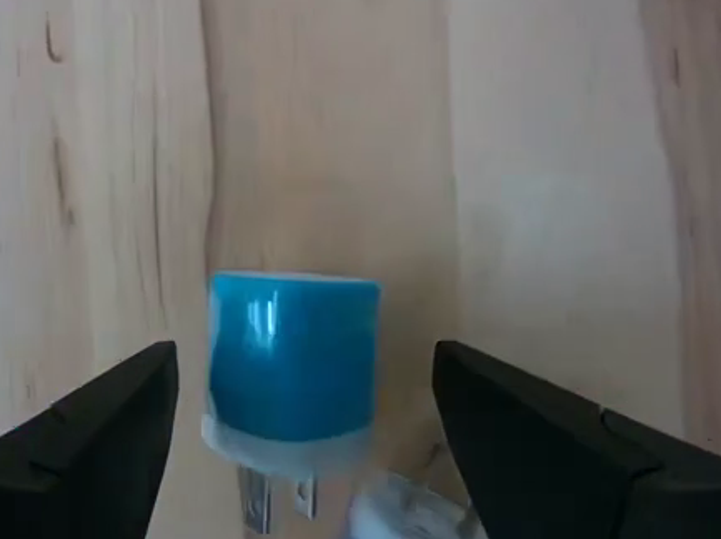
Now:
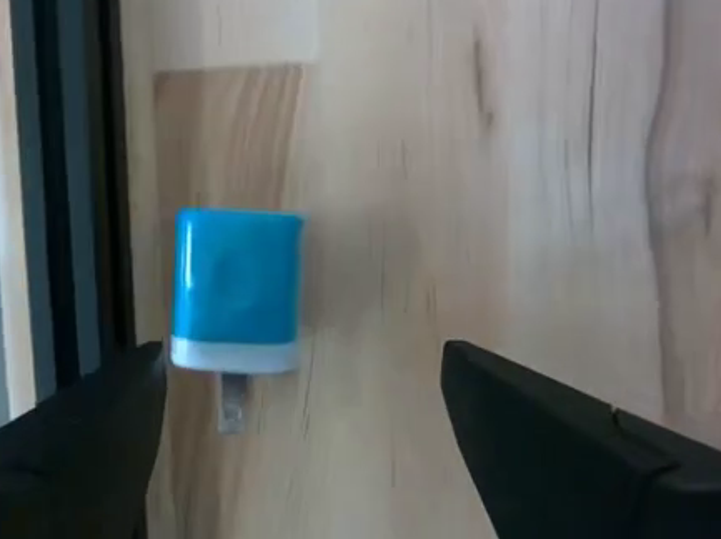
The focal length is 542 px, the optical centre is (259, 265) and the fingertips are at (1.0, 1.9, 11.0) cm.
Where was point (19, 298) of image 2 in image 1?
out of view
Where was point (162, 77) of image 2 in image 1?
out of view
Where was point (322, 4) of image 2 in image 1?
out of view
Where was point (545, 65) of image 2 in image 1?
[114, 161]
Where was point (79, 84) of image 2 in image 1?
out of view
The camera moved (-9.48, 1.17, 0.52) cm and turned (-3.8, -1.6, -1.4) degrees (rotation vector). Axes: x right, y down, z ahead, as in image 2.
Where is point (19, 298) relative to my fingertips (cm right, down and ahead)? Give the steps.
Match in image 1: out of view, so can't triangulate
Estimated depth ≈ 13.6 cm
Right of the camera = (x − centre x) × depth ÷ focal length = (19 − 259) × 13.6 ÷ 542 = -6.0 cm
Down from the camera = (y − centre y) × depth ÷ focal length = (298 − 265) × 13.6 ÷ 542 = 0.8 cm
Offset = (right, down, depth) − fingertips = (-6.0, 0.8, 13.6) − (1.0, 1.9, 11.0) = (-7.0, -1.1, 2.6) cm
Between the fingers? no
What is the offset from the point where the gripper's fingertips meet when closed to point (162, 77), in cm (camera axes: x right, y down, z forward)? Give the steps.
Match in image 1: out of view, so can't triangulate
Estimated depth ≈ 14.0 cm
Right of the camera = (x − centre x) × depth ÷ focal length = (162 − 259) × 14.0 ÷ 542 = -2.5 cm
Down from the camera = (y − centre y) × depth ÷ focal length = (77 − 265) × 14.0 ÷ 542 = -4.9 cm
Offset = (right, down, depth) − fingertips = (-2.5, -4.9, 14.0) − (1.0, 1.9, 11.0) = (-3.5, -6.8, 3.0) cm
Between the fingers? no
